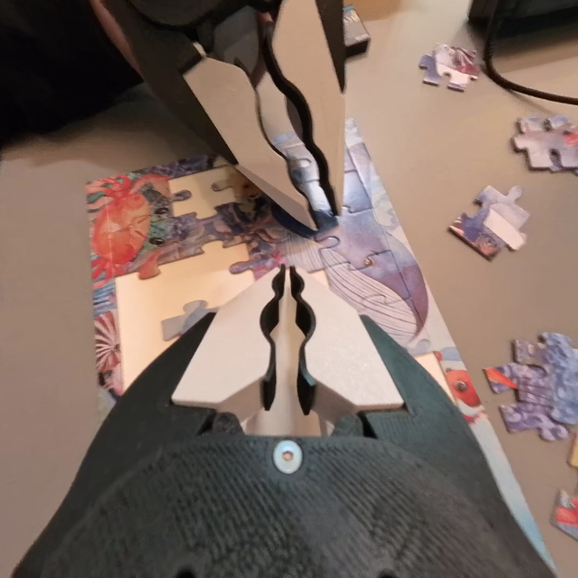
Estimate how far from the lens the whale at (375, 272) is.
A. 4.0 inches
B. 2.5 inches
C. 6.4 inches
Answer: C. 6.4 inches
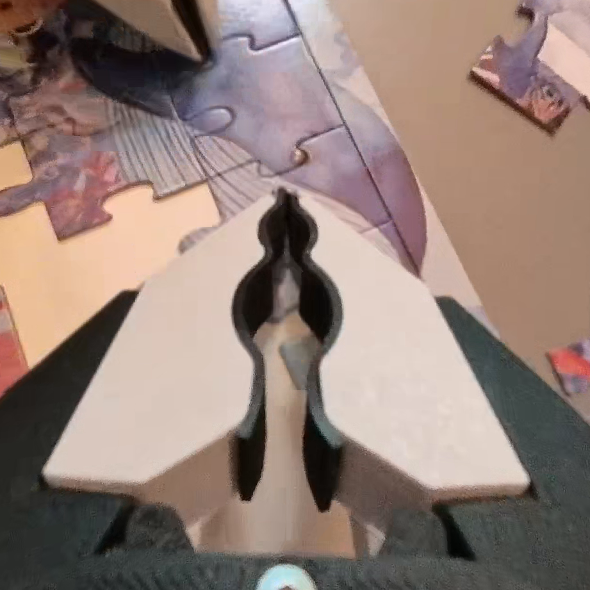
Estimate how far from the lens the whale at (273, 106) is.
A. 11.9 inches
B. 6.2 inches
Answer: B. 6.2 inches
